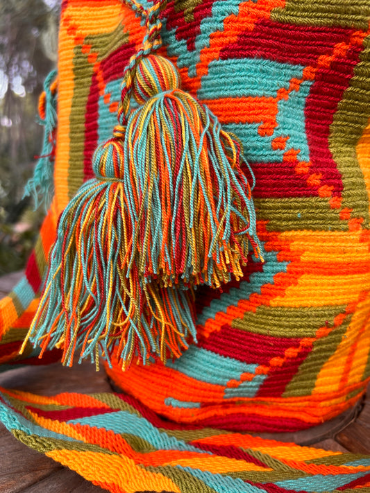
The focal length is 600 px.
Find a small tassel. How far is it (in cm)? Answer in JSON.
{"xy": [48, 146], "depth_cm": 40.7}
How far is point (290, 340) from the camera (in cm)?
31.0
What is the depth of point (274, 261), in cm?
30.4
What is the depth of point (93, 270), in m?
0.288
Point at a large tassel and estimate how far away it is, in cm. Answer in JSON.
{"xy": [184, 186], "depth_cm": 27.0}
